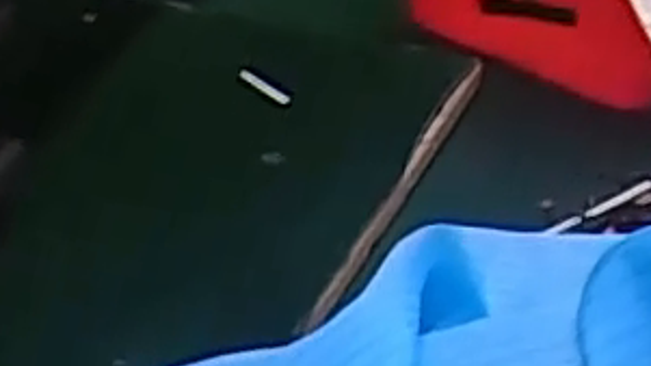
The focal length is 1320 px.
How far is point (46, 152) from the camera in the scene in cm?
51.0

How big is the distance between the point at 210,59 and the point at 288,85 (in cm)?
4.1

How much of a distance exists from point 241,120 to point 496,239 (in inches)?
6.92

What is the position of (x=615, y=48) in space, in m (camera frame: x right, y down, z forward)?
(0.115, -0.054, 0.541)

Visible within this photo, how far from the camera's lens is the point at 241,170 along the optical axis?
21.29 inches

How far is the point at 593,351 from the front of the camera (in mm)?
308

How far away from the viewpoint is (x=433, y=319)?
0.376 metres

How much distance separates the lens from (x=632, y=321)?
30.7cm

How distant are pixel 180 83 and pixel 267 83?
0.038 m

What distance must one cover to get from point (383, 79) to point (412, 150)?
0.037 meters

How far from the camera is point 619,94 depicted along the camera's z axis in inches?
21.94

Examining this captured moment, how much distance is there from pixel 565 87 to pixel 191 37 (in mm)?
167

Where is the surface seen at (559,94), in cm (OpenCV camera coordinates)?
(10.0, -3.8, 58.3)

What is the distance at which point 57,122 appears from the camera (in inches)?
19.93

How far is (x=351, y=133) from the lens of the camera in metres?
0.565

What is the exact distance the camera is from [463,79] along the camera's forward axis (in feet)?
1.863

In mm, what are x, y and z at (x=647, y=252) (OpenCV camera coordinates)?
(72, 15, 306)
